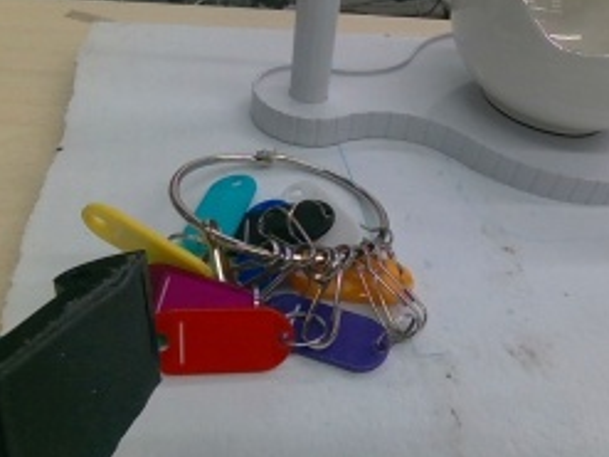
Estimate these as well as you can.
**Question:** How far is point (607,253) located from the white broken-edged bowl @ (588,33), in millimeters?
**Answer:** Between point (607,253) and the white broken-edged bowl @ (588,33), the distance is 151 millimeters.

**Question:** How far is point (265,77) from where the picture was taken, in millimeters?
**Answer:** The depth at point (265,77) is 292 millimeters.

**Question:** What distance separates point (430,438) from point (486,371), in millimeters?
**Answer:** Point (486,371) lies at a distance from point (430,438) of about 35 millimeters.

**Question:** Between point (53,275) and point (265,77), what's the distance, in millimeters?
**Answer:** Measured point to point, point (53,275) and point (265,77) are 150 millimeters apart.

